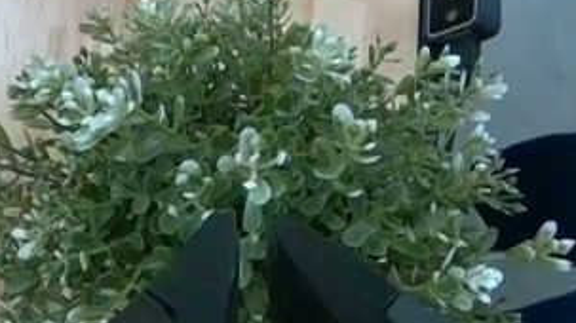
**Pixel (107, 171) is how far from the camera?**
17.9 cm.

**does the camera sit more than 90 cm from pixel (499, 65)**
Yes.

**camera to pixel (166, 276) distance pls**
7.8 cm.

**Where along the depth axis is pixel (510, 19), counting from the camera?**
206.0 cm.

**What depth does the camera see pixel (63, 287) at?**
17.2 cm.

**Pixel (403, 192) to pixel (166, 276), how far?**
10.4 cm.

